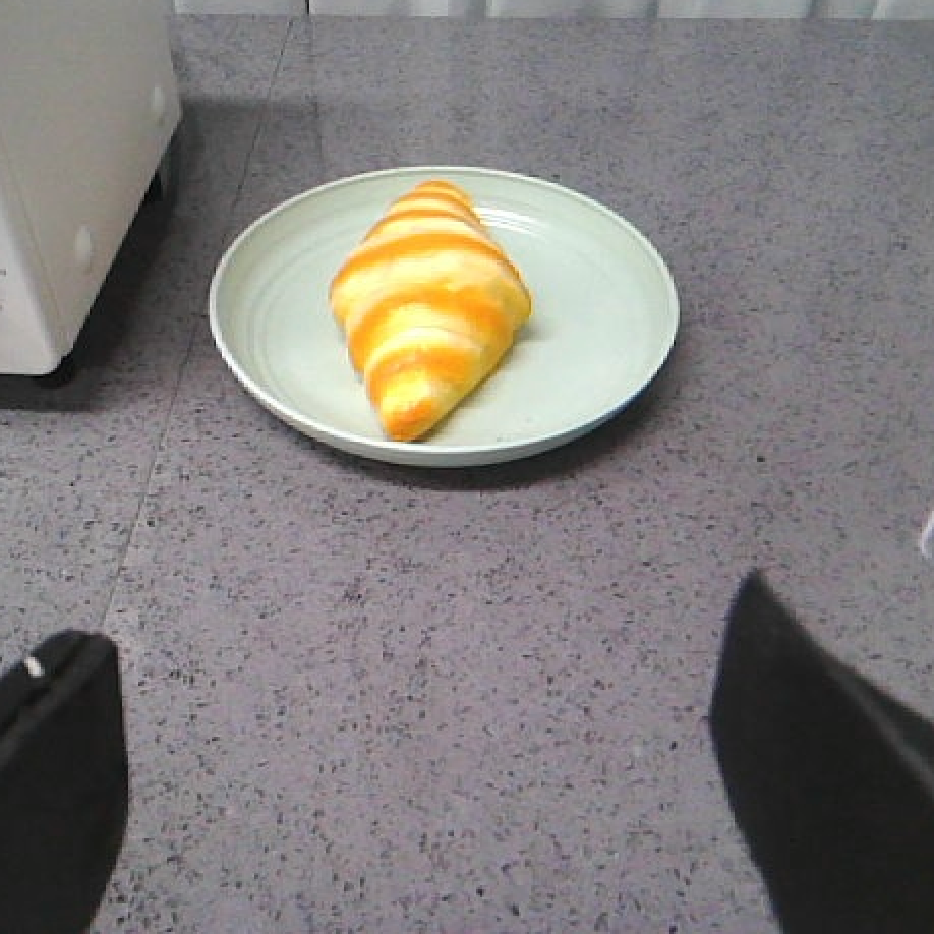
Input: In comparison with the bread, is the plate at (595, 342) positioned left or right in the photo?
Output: right
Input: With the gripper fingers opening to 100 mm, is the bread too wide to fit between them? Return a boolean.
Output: false
